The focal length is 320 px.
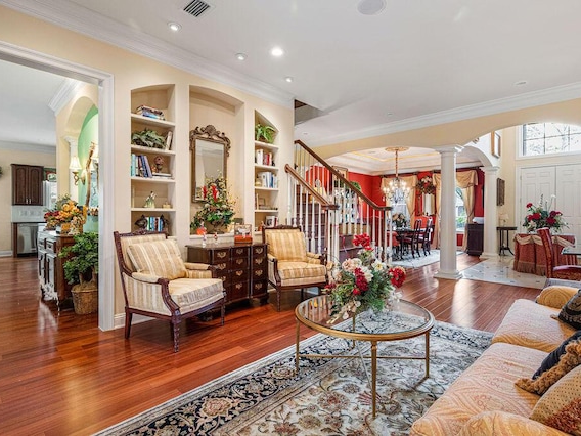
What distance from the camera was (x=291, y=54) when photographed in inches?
155

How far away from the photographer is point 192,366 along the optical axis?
260cm

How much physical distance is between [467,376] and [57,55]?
13.5 ft

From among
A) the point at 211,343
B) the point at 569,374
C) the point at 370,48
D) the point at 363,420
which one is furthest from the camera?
the point at 370,48

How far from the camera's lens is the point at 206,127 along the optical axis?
449 centimetres

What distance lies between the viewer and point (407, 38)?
137 inches

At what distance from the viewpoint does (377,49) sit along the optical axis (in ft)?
12.3

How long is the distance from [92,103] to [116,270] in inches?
115

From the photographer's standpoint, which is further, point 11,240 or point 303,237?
point 11,240

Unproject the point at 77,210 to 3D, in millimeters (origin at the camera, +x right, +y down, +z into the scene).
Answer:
(-2810, -100, 4289)

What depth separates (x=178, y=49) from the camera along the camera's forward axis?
12.6 ft

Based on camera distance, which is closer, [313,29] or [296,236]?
[313,29]

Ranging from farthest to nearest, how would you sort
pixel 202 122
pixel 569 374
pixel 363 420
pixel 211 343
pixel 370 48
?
pixel 202 122
pixel 370 48
pixel 211 343
pixel 363 420
pixel 569 374

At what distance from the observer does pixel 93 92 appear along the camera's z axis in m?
4.50

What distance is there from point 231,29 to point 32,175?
342 inches

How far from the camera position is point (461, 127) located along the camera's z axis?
574 centimetres

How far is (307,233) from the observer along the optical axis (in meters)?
5.34

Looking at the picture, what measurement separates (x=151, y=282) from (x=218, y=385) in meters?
1.22

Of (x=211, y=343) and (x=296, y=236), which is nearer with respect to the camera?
(x=211, y=343)

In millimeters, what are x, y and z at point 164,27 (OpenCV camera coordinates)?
(-1323, -2002, 3391)

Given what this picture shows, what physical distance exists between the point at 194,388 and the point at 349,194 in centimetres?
435

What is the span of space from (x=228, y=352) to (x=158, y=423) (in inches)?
39.0

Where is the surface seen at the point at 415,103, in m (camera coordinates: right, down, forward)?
(2.16, -1.96, 5.47)
